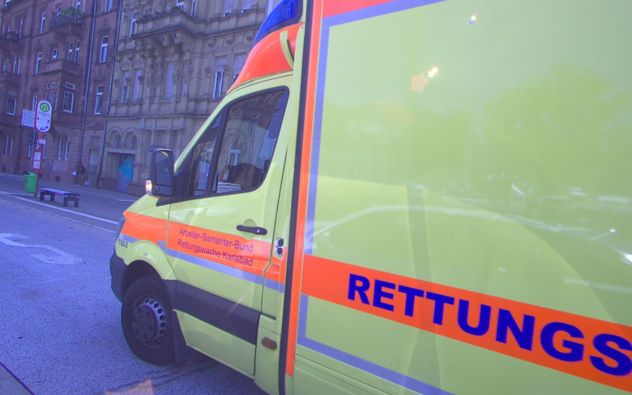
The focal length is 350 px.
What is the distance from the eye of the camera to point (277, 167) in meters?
2.08

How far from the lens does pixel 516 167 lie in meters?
1.14

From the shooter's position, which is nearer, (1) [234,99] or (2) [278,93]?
(2) [278,93]

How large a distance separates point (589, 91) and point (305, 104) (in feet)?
3.65

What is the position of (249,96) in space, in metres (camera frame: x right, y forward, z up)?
(-0.43, 2.23, 0.62)

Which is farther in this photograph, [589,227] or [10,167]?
[10,167]

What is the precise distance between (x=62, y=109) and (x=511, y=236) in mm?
31630

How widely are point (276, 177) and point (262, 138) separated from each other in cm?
24

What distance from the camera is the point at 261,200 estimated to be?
2.11 metres

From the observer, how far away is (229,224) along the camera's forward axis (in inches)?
87.1

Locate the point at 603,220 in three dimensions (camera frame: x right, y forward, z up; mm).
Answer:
(861, 1035, -67)

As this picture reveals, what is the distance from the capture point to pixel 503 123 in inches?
45.6

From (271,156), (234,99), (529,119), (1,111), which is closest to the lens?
(529,119)

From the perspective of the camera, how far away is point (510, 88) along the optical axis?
45.4 inches

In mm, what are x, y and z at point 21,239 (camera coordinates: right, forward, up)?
(-5564, 6520, -764)

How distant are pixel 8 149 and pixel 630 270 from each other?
43.6m

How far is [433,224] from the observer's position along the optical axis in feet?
4.10

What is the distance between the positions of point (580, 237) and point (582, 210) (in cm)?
8

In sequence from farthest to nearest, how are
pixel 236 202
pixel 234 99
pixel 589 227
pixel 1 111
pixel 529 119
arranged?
pixel 1 111, pixel 234 99, pixel 236 202, pixel 529 119, pixel 589 227

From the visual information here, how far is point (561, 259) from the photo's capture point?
4.03 feet

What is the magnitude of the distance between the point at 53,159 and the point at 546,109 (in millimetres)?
34149

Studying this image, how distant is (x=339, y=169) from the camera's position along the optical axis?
65.4 inches

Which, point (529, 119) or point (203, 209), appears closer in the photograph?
point (529, 119)
